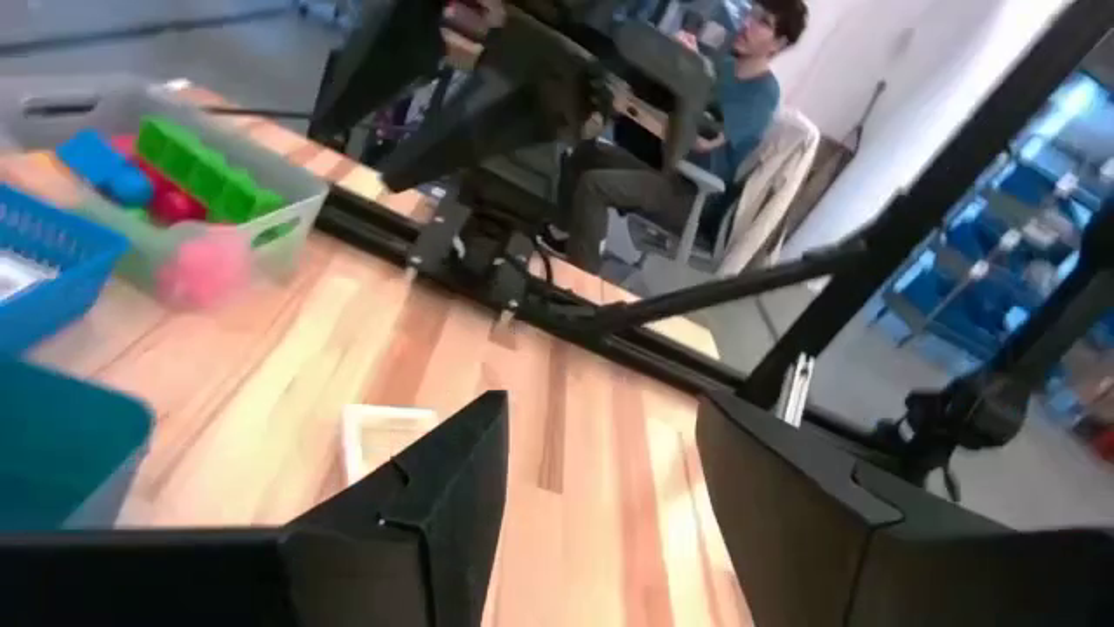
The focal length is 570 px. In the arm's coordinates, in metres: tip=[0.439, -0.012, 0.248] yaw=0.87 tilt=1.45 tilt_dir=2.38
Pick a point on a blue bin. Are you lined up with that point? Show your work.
Blue bin: at (53, 235)
Where the gripper would land if lowered straight down: below the image
Error right in the image ≈ -0.272 m
Error up in the image ≈ 0.243 m
Image right, in the arm's axes = (cos(yaw), sin(yaw)) = (cos(0.87), sin(0.87)) = (0.645, 0.764)
Image up, in the arm's axes = (-sin(yaw), cos(yaw)) = (-0.764, 0.645)
Move = error right × image right + error up × image up = -0.272 × (0.645, 0.764) + 0.243 × (-0.764, 0.645) = (-0.361, -0.051) m
New position = tip + move = (0.439, -0.012) + (-0.361, -0.051) = (0.078, -0.063) m
Distance to move = √((-0.361)² + (-0.051)²) = 0.365 m
Lined up (within 0.02 m)? 0.365 ≥ 0.02, so no
